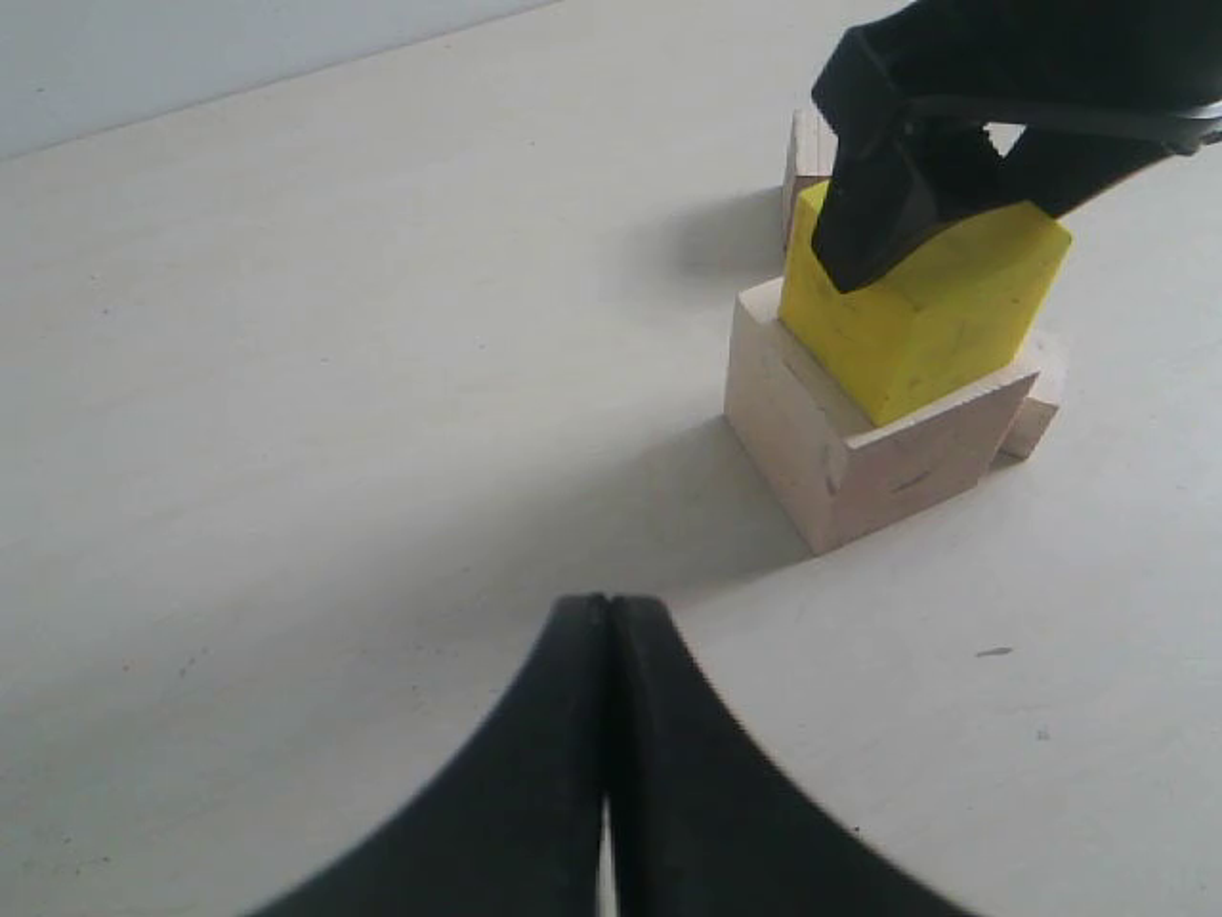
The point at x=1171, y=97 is 0.213 meters above the table.
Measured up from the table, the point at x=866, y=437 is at 0.079 meters.
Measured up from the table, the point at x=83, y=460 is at 0.000 meters.
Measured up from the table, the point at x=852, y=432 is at 0.079 meters.
